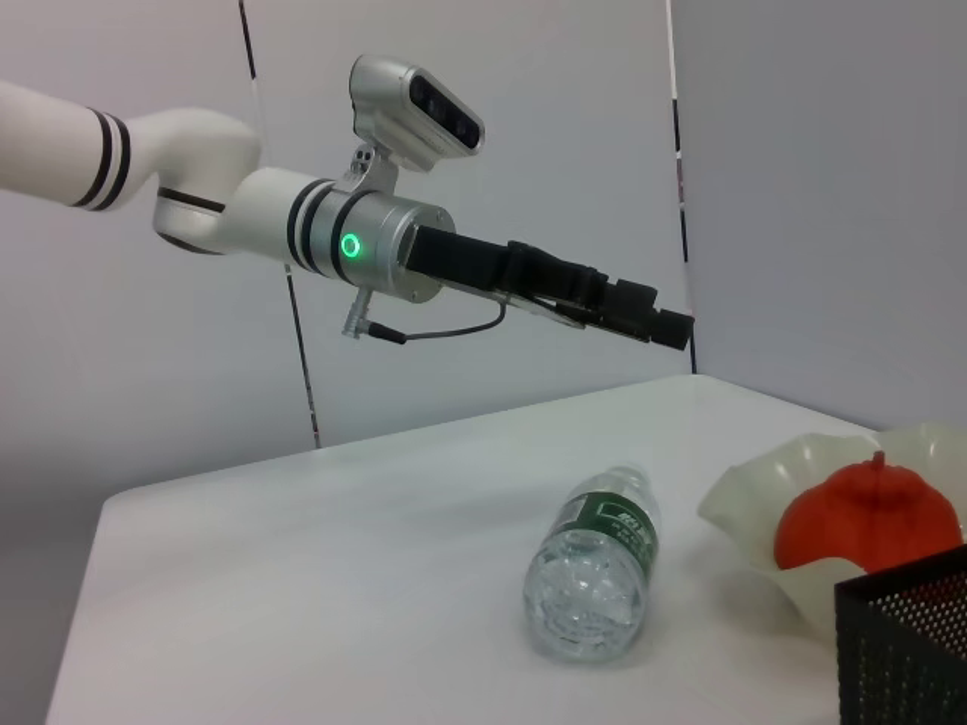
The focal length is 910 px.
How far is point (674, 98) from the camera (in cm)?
92.4
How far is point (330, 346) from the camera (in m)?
0.886
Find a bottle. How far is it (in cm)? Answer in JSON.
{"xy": [594, 567], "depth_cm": 43.9}
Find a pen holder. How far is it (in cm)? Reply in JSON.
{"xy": [907, 644], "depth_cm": 24.8}
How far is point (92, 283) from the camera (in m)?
0.814
